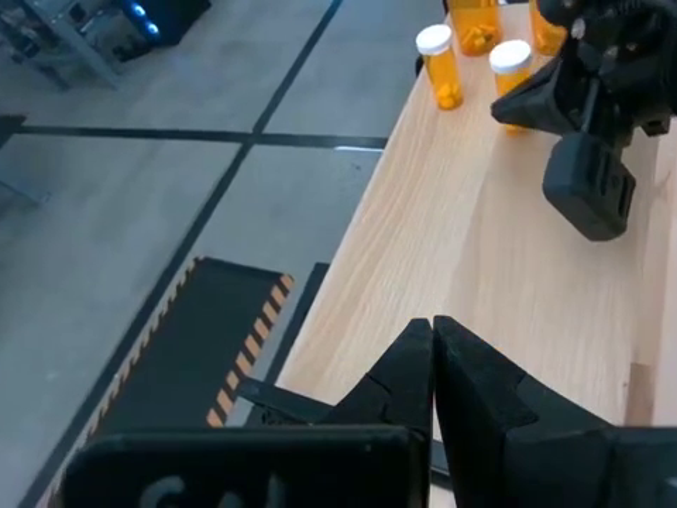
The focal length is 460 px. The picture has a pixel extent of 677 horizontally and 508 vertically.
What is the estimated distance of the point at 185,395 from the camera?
5.075 feet

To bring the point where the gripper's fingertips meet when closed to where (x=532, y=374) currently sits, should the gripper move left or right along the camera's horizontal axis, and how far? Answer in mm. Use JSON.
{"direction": "right", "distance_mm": 82}

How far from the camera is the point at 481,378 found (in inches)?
2.77

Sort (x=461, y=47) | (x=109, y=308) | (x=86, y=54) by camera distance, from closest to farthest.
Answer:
(x=461, y=47)
(x=109, y=308)
(x=86, y=54)

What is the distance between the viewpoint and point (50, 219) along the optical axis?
99.27 inches

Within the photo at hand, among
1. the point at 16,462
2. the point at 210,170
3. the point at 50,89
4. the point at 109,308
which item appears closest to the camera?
the point at 16,462

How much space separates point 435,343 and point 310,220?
1.686m

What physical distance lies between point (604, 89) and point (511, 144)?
10.0 cm

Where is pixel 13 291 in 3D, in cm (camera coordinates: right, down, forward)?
(-151.5, 17.7, 229.6)

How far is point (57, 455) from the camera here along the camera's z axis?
5.415 ft

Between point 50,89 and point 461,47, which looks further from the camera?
point 50,89

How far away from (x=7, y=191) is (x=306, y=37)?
1.942 meters

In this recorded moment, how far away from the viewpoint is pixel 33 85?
142.27 inches

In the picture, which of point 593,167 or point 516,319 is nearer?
point 593,167

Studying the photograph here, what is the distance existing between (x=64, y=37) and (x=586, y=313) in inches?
134.77

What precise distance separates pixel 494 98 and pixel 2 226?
3.006 meters

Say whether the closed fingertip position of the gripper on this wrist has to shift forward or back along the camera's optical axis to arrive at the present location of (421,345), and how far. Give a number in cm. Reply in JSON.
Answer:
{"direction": "back", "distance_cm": 2.2}

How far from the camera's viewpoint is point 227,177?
6.953ft

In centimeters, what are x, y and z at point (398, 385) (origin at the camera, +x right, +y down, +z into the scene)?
(0.9, 2.0, 6.9)

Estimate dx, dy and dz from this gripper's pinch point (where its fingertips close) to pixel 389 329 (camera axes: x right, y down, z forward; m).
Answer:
(0.011, 0.027, 0.175)

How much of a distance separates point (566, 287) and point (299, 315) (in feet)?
4.340

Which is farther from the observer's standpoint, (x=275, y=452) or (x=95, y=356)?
(x=95, y=356)

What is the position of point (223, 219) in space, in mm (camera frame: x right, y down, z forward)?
(-474, -144, 1974)

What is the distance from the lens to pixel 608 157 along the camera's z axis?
21.0 cm

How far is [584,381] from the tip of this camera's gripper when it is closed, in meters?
0.160

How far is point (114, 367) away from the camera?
5.795 ft

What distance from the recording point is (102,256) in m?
2.171
